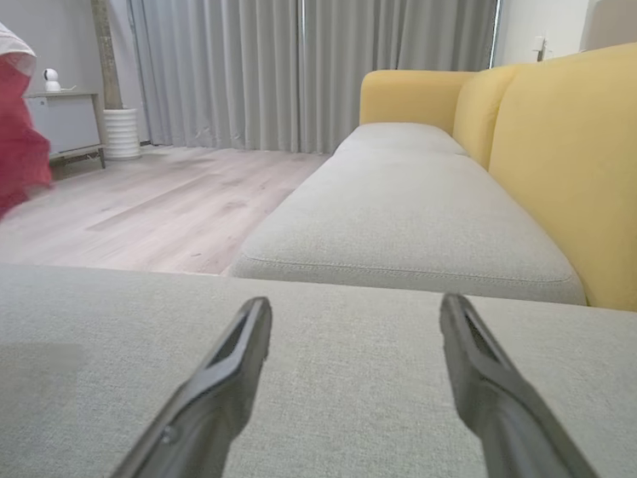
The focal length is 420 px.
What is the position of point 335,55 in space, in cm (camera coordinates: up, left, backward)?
(150.2, -15.1, -357.7)

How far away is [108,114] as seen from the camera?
3.147 meters

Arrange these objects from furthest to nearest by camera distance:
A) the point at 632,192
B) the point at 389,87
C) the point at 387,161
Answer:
1. the point at 389,87
2. the point at 387,161
3. the point at 632,192

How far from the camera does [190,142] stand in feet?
13.306

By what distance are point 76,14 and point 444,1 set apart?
106.00 inches

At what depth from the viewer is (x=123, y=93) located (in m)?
3.614

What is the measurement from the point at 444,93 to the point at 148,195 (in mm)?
1841

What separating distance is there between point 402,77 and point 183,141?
7.302 ft

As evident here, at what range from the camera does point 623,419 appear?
0.256 metres

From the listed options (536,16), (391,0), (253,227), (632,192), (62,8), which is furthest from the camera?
(391,0)

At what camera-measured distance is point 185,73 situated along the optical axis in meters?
3.862

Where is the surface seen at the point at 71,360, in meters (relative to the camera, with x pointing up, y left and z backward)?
(-0.091, 0.185, -0.318)

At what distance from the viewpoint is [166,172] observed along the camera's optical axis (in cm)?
293.1

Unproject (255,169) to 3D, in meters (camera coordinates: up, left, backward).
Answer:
(0.494, 0.441, -3.091)

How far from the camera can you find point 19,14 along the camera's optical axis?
2.712 metres

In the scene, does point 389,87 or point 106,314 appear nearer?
point 106,314

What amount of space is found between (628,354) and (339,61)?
11.862 ft

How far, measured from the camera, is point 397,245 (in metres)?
0.643

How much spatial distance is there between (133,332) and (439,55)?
142.61 inches

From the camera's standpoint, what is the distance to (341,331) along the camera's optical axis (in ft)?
1.166

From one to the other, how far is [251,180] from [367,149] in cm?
134.2

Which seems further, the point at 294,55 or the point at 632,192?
the point at 294,55

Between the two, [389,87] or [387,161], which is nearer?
[387,161]
